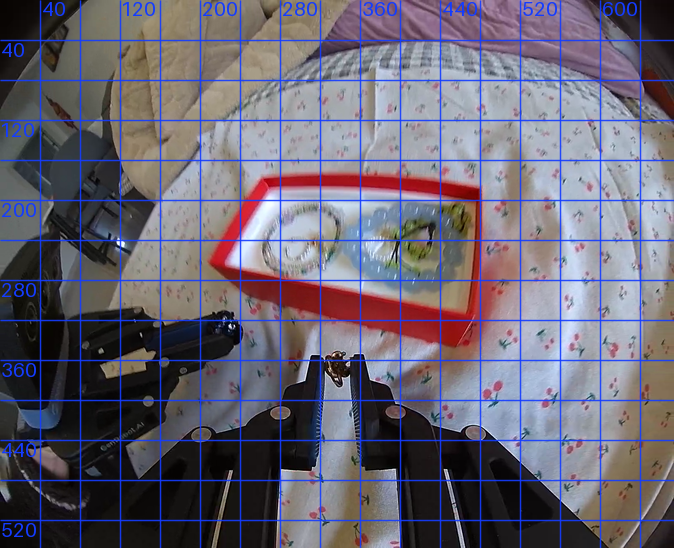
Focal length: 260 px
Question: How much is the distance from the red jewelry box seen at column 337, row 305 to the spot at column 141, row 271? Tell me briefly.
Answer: Close to 0.401 metres.

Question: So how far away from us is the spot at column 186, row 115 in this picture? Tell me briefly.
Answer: 0.425 metres from the camera.

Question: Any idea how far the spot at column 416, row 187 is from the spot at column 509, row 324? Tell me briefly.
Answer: approx 0.111 metres

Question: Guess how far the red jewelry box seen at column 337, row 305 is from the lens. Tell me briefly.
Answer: 0.158 metres.

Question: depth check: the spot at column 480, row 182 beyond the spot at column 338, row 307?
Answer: yes

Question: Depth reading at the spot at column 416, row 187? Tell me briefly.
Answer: 0.160 metres, roughly.

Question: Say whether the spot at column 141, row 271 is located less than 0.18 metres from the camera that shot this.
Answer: no

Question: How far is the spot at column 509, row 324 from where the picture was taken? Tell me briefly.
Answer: 0.142 metres, roughly.

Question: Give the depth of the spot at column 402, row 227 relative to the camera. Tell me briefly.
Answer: Looks like 0.160 metres.

